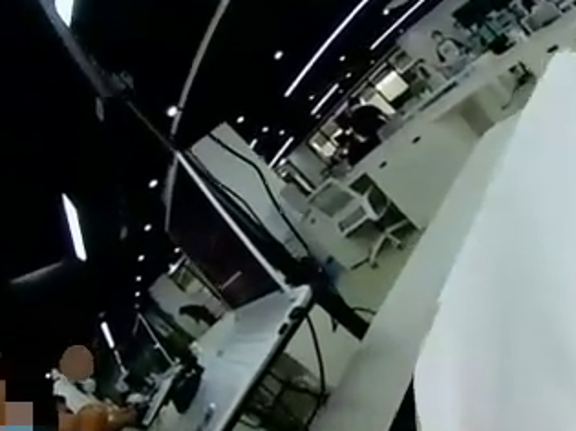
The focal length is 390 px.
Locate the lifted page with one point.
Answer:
(571, 309)

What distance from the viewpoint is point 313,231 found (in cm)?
368.5

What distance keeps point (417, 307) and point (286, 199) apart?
3.397 metres

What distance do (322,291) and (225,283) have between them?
178mm

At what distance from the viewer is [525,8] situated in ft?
11.208

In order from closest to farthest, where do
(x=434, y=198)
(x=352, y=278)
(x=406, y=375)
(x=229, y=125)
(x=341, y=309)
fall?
1. (x=406, y=375)
2. (x=341, y=309)
3. (x=434, y=198)
4. (x=352, y=278)
5. (x=229, y=125)

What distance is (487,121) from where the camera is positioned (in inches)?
114.03

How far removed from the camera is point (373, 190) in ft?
10.439

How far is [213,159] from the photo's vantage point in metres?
4.736

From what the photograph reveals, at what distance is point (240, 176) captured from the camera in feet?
15.426

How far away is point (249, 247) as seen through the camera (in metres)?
0.480

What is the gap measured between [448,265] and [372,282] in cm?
268.8

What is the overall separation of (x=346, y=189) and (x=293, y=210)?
0.782 m

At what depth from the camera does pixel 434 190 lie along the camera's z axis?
2596 millimetres

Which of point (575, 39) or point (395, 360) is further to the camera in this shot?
point (575, 39)

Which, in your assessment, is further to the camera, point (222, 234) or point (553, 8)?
point (553, 8)

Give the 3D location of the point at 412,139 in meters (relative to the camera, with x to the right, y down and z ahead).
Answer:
(0.860, -0.562, 2.640)

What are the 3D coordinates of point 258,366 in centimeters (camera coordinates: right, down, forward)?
(-4.2, 17.6, 44.0)
